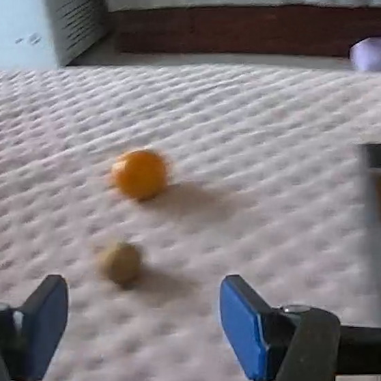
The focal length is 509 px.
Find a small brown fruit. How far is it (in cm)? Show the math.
Location: (120, 262)
Endpoints: (105, 251), (142, 276)
Apparent size = sqrt((142 - 105)^2 + (276 - 251)^2) = 45 px
Physical size: about 2.4 cm
Depth = focal length * physical size / apparent size = 509 * 2.4 / 45 = 27.1 cm
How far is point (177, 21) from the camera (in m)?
1.81
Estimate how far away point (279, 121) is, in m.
0.40
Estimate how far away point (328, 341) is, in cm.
8.0
